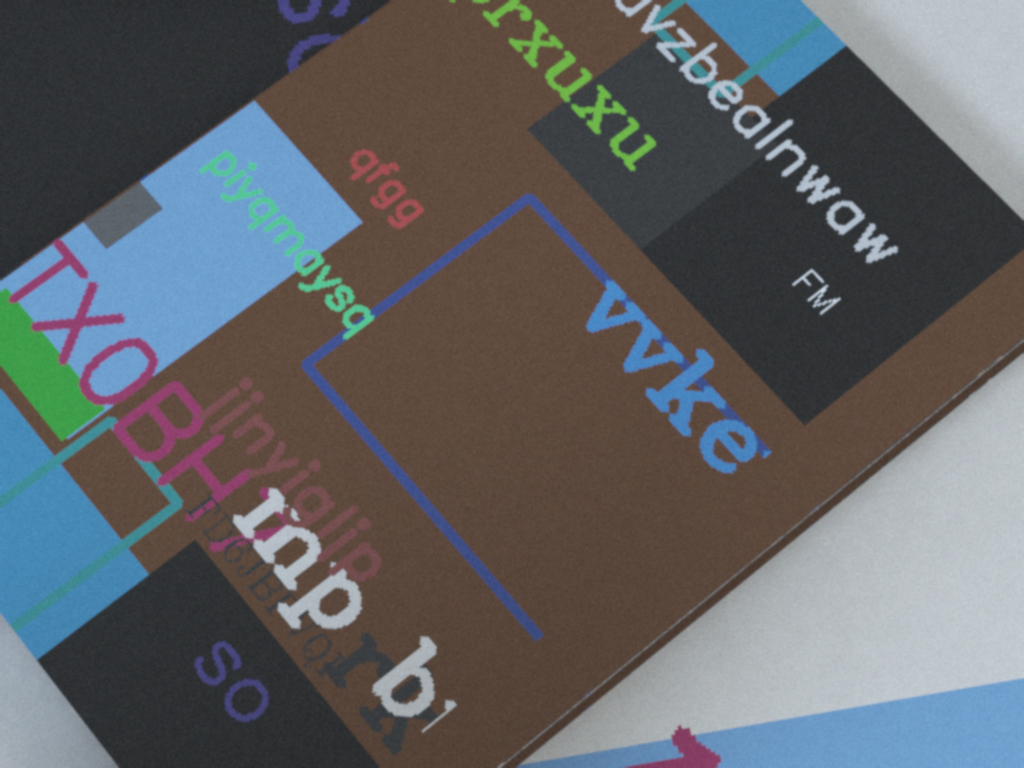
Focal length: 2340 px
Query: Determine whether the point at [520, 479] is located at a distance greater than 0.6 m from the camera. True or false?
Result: false
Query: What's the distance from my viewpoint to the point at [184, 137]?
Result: I'd estimate 0.452 m.
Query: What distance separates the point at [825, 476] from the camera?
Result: About 0.412 m from the camera.
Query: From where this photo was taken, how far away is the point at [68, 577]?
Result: Depth: 0.408 m.
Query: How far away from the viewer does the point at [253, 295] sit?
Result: It's roughly 0.427 m from the lens.
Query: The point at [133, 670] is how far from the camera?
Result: Close to 0.401 m.
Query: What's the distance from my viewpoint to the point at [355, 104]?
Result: Its depth is about 0.441 m.
